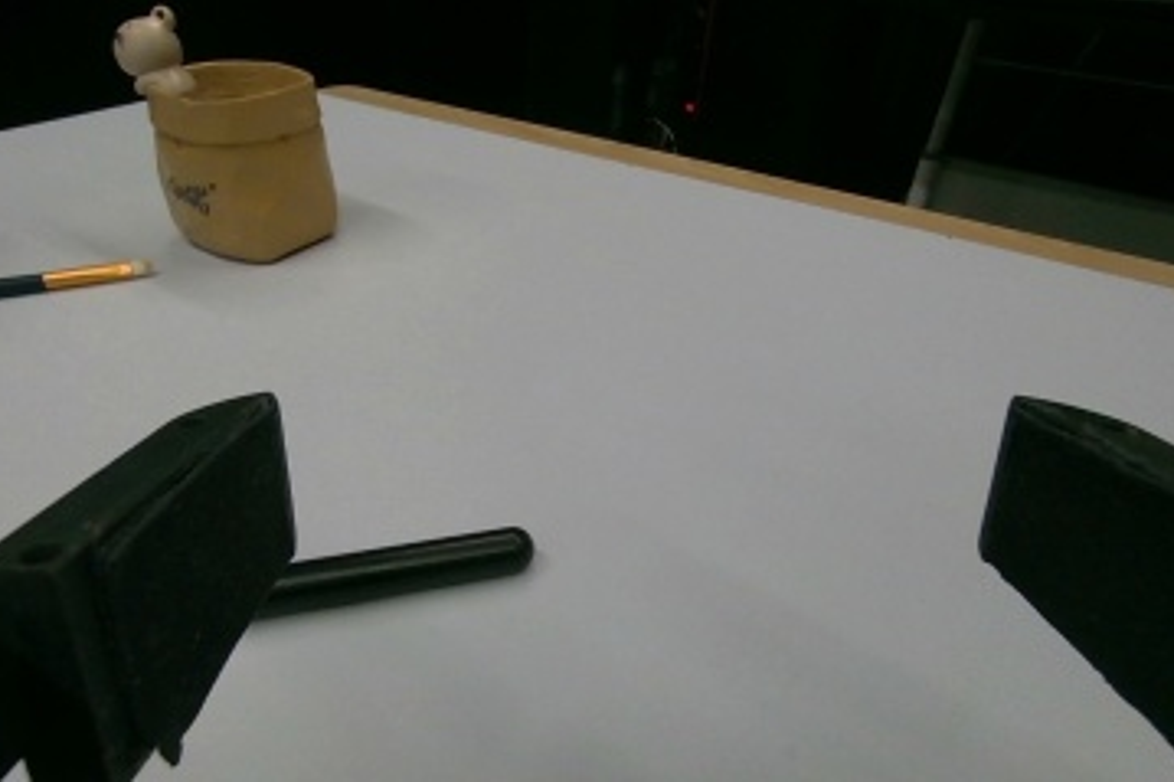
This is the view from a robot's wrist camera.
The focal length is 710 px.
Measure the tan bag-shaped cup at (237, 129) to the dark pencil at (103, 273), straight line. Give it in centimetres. Roughly 9.2 cm.
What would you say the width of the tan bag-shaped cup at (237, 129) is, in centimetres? Roughly 7.5 cm.
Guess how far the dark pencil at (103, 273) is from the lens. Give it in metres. 0.321 m, roughly.
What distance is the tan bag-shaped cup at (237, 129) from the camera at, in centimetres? Approximately 30.6 cm.
